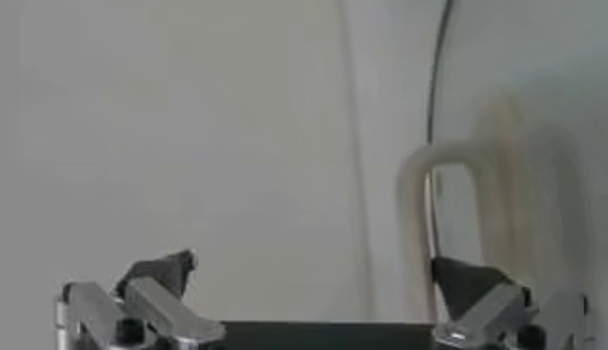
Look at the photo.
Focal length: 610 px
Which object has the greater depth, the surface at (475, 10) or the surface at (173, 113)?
surface at (173, 113)
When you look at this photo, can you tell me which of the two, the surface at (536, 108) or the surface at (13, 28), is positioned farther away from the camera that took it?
surface at (13, 28)
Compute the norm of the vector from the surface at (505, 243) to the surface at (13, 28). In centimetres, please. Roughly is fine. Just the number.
44
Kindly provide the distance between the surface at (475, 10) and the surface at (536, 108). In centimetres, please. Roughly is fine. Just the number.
7
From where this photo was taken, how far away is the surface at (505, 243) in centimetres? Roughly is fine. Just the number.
30
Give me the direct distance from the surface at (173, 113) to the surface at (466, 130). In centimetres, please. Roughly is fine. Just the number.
29
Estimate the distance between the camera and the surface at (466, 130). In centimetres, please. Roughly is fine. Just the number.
33
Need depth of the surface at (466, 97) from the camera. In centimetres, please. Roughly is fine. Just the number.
32
